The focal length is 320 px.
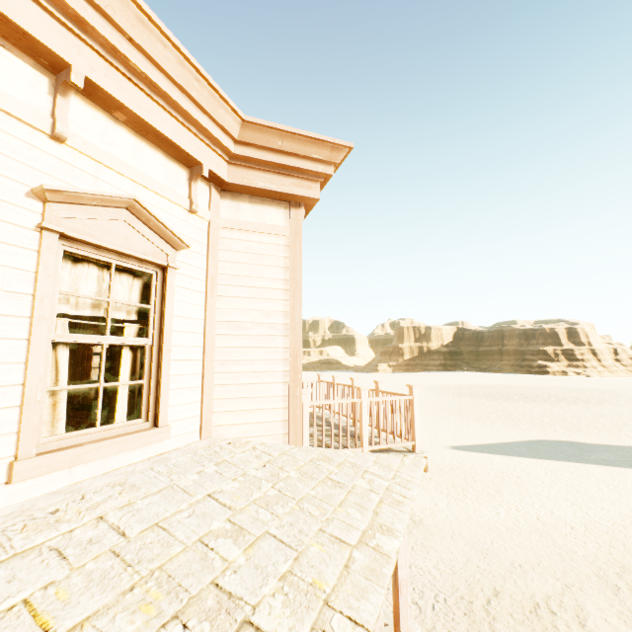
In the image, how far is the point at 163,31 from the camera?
2.86 meters

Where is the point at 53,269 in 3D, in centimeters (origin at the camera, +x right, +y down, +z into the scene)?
(-203, -36, 244)

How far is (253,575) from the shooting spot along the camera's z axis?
2.04 m

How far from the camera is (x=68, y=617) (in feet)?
5.08

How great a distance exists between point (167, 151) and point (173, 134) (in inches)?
9.1

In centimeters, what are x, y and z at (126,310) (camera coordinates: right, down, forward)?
(-198, -6, 330)

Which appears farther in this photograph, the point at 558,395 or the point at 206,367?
the point at 558,395

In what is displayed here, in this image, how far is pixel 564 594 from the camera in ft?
21.6

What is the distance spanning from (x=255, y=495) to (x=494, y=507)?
11.0 meters

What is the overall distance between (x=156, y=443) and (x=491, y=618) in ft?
23.7

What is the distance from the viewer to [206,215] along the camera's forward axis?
158 inches

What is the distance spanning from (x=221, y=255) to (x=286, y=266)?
0.90 metres

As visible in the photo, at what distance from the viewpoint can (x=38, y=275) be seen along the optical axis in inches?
92.4

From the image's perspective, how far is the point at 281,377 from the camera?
14.0 ft

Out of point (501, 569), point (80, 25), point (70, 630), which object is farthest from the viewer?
point (501, 569)

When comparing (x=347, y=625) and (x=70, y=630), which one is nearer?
(x=70, y=630)

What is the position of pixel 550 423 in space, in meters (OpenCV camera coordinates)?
(17.51, 8.00, 23.59)

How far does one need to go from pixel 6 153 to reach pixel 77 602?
2870mm

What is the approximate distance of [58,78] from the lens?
2.54m

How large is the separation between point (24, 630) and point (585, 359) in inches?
4000

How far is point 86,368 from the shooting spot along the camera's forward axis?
31.0ft

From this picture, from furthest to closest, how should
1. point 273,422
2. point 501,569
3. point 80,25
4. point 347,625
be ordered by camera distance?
point 501,569 > point 273,422 > point 80,25 > point 347,625

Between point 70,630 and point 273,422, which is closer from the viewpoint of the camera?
point 70,630
